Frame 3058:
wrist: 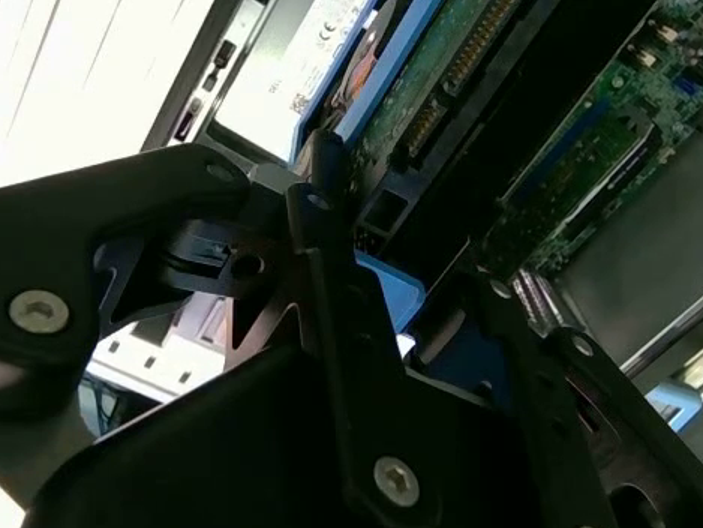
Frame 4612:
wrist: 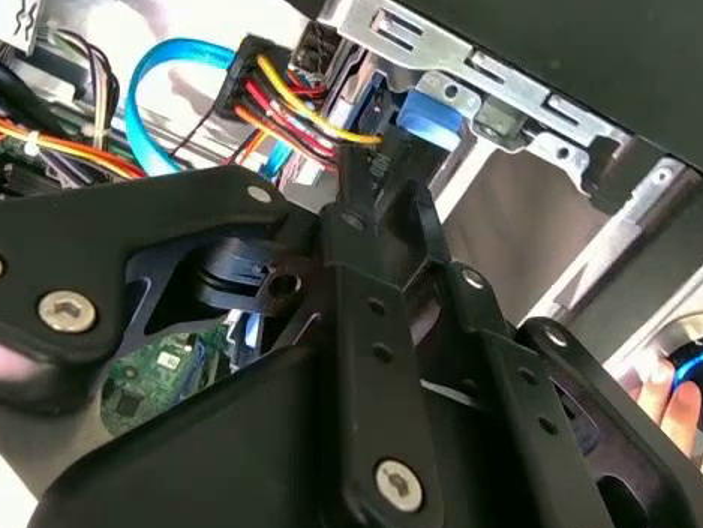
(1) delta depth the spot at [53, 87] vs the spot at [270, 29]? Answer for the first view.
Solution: Looks like 17.2 cm.
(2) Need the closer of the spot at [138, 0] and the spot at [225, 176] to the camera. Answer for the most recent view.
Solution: The spot at [225, 176], it seems.
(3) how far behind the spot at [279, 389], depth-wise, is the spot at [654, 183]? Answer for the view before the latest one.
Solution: Roughly 40.3 cm farther from the camera.
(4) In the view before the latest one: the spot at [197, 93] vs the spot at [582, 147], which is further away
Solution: I think the spot at [582, 147].
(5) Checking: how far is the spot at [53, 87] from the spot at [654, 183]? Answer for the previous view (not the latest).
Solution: ~49.0 cm
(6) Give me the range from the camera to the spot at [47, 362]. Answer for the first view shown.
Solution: Depth: 6.5 cm.
